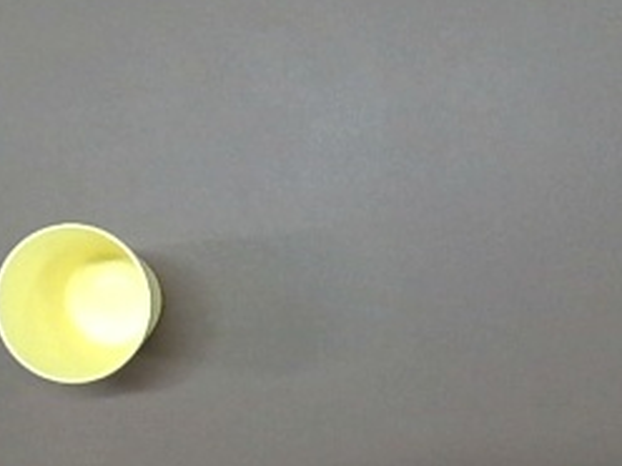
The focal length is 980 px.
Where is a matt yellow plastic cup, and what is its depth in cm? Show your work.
Location: (76, 301)
Edge pixels: (17, 358), (127, 248)
Apparent span = sqrt((127 - 17)^2 + (358 - 248)^2) = 156 px
Actual span ≈ 8.3 cm
Depth = focal length * actual span / apparent span = 980 * 8.3 / 156 = 52.1 cm
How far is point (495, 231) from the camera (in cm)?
52.8
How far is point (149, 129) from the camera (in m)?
0.533
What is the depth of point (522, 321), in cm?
53.2
